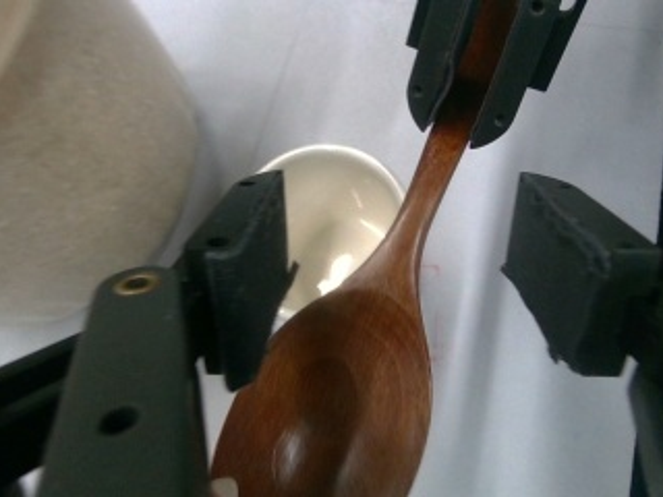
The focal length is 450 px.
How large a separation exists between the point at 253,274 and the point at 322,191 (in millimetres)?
104

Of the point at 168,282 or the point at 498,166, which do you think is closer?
the point at 168,282

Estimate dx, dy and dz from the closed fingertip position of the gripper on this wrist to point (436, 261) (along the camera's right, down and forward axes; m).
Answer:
(0.036, 0.011, 0.102)

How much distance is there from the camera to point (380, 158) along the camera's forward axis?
0.230 metres

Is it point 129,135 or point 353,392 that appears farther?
point 129,135

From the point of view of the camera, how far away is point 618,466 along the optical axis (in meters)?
0.170

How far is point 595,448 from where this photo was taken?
174mm

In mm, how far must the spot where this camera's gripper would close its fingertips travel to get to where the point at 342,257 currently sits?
107

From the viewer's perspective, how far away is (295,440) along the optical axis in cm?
8.6

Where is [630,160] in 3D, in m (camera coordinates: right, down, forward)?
(0.143, -0.042, 0.203)

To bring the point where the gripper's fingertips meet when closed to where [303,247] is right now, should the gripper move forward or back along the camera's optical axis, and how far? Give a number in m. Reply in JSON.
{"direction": "forward", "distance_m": 0.105}

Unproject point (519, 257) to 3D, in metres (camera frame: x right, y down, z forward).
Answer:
(0.044, 0.002, 0.102)

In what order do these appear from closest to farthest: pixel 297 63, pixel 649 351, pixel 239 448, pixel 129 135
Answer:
pixel 649 351
pixel 239 448
pixel 129 135
pixel 297 63

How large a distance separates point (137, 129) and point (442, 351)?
0.156 m

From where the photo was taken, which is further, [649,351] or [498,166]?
[498,166]

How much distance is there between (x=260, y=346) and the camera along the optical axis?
89 mm

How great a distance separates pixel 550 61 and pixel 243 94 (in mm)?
184

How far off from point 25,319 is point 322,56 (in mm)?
194

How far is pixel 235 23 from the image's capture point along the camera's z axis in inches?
10.80

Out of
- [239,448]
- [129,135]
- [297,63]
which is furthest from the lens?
[297,63]

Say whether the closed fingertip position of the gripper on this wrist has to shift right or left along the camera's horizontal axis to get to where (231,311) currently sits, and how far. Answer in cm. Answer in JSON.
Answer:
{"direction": "left", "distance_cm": 3.1}

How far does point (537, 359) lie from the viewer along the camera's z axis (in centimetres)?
18.8

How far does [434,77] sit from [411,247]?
0.157 feet

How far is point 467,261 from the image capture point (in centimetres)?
20.6

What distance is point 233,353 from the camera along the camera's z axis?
83mm

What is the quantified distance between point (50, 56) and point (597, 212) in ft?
0.502

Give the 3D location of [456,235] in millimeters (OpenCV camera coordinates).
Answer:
(60, -6, 211)
